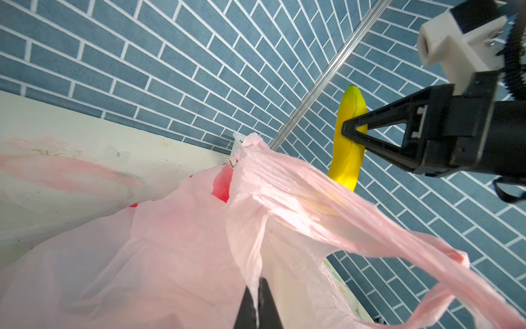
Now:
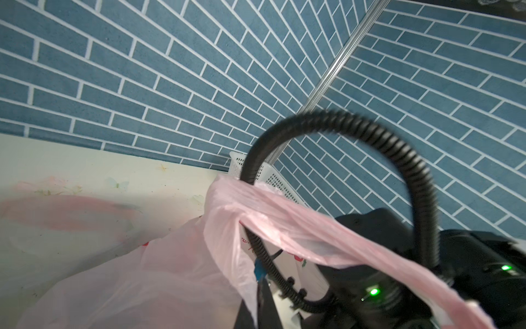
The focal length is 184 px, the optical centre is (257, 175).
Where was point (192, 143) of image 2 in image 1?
[195, 121]
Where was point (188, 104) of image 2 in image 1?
[193, 78]
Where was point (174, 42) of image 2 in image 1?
[182, 6]
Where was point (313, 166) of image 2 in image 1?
[316, 154]
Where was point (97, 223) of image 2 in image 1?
[98, 188]
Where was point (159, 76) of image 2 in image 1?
[164, 43]
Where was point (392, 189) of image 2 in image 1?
[395, 178]
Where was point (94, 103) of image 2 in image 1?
[95, 66]
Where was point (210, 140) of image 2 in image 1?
[213, 120]
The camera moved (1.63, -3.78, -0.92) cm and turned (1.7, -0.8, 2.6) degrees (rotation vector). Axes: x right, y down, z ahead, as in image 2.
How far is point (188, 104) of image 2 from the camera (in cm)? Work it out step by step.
In image 1: (193, 78)
Lens distortion: small, but non-square pixels can throw off triangulation
Depth by eye ≈ 52.9 cm
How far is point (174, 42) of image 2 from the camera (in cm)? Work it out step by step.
In image 1: (182, 6)
Lens distortion: small, but non-square pixels can throw off triangulation
Depth by eye ≈ 42.4 cm
